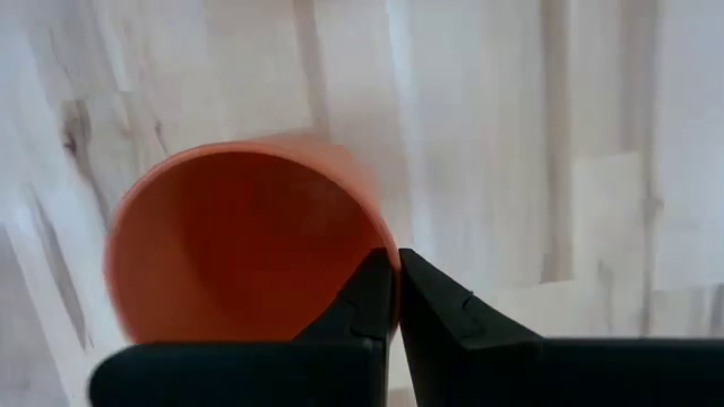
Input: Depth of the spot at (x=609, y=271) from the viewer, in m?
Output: 0.206
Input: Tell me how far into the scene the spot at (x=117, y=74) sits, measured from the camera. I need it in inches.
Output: 7.2
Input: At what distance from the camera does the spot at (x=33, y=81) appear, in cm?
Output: 18.2
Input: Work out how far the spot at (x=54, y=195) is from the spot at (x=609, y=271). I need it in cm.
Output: 30.8
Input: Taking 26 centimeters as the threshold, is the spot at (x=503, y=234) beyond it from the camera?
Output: No
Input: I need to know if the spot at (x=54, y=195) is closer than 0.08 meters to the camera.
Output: No
